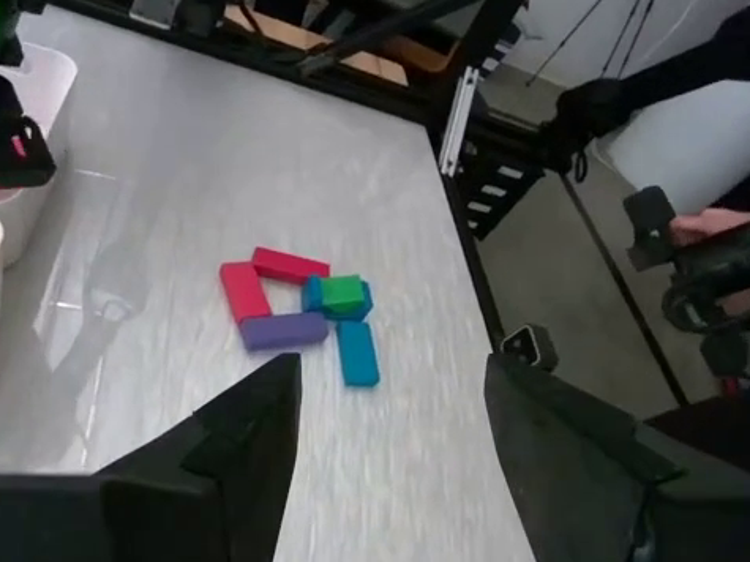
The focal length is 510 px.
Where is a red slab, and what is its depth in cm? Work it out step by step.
Position in the image: (280, 266)
Opposite edges: (253, 259), (325, 277)
Span in the image = sqrt((325 - 253)^2 + (277 - 259)^2) = 74 px
True span: about 6.9 cm
Distance from the camera = focal length * true span / span in the image = 510 * 6.9 / 74 = 47.6 cm
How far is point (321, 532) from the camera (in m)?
0.369
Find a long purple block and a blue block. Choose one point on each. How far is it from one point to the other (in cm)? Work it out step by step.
Long purple block: at (275, 332), depth: about 43.7 cm
Blue block: at (360, 368), depth: about 45.3 cm
Offset in the image plane: about 8.1 cm
Depth offset = 45.3 - 43.7 = 1.6 cm
Straight-line distance = sqrt(offset in the image plane^2 + depth offset^2) = sqrt(8.1^2 + 1.6^2) = 8.3 cm
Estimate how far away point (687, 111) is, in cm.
245.8
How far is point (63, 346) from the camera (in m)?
0.378
